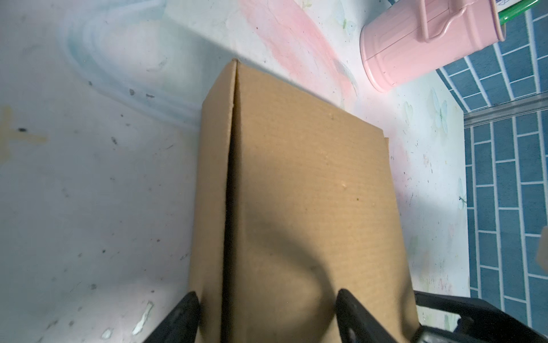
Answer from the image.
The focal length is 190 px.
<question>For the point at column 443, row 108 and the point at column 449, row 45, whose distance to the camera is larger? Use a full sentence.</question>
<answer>From the camera's viewpoint, the farther of the point at column 443, row 108 and the point at column 449, row 45 is the point at column 443, row 108.</answer>
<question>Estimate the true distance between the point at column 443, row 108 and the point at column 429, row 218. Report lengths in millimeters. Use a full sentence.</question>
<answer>A straight line from the point at column 443, row 108 to the point at column 429, row 218 would be 280 millimeters long.</answer>
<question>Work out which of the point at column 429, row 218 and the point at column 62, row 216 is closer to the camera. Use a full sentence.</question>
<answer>Depth-wise, of the point at column 429, row 218 and the point at column 62, row 216, the nearer is the point at column 62, row 216.</answer>
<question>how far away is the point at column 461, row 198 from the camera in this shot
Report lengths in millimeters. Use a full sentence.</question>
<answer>The depth of the point at column 461, row 198 is 525 millimeters.</answer>
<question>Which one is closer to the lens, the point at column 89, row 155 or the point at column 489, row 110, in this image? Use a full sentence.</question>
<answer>Comparing the point at column 89, row 155 and the point at column 489, row 110, the smaller distance from the camera belongs to the point at column 89, row 155.</answer>
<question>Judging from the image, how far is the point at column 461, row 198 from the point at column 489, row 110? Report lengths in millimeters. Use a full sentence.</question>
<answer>The vector from the point at column 461, row 198 to the point at column 489, row 110 has a length of 283 millimeters.</answer>
